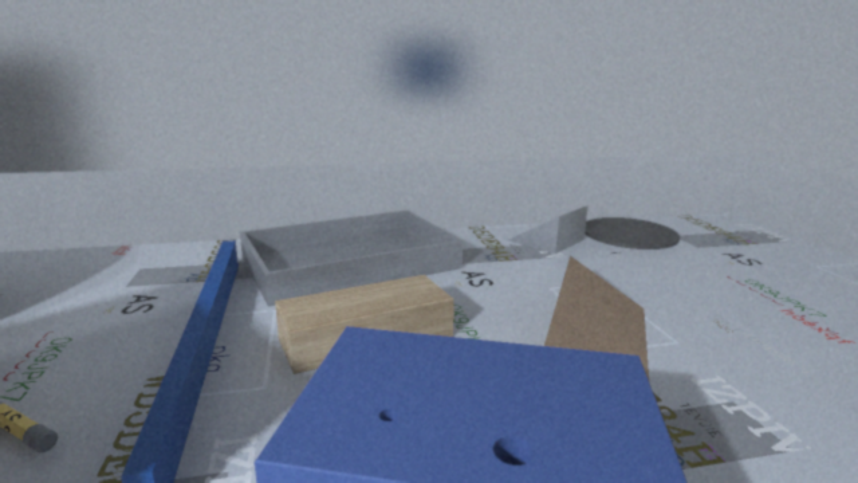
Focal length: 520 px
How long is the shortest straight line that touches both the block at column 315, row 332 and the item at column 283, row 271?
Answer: Roughly 49 mm.
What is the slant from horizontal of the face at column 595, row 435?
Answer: Roughly 0°.
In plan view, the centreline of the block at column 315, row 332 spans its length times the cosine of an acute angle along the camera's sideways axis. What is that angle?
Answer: Roughly 26°.
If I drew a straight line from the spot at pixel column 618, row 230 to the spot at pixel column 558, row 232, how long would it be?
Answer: Roughly 98 mm.
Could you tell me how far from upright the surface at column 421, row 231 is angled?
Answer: Roughly 2°.
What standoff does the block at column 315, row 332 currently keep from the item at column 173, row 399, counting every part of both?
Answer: Roughly 37 mm.
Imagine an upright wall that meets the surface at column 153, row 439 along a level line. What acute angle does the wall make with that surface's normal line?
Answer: Roughly 0°.
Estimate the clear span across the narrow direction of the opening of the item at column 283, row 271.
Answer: Roughly 96 mm.
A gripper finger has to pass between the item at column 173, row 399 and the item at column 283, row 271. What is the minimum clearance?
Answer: Roughly 6 mm.
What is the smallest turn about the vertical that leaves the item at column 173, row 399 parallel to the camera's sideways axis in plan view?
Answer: Roughly 77°.
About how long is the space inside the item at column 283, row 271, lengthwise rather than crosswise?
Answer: Roughly 151 mm.
